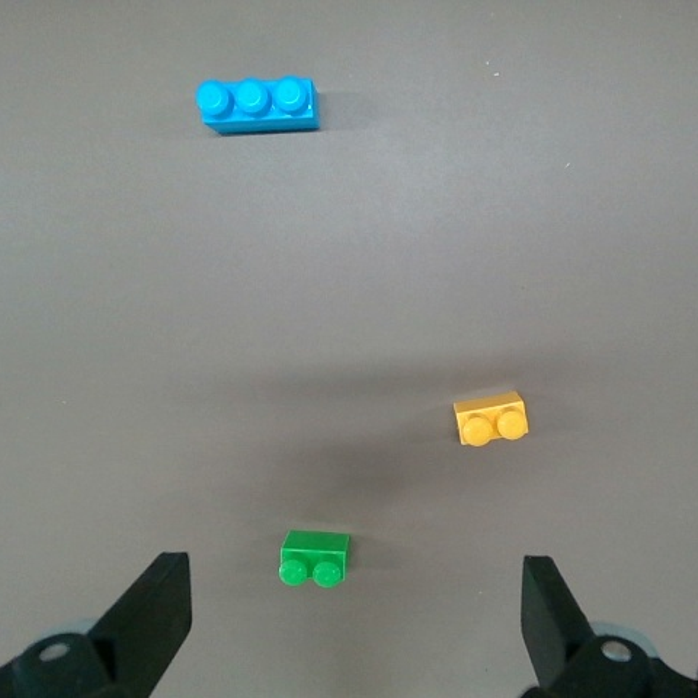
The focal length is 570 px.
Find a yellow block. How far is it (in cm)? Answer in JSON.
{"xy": [492, 419], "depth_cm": 51.0}
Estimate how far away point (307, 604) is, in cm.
59.1
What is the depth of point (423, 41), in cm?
49.1
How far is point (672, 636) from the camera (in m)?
0.594
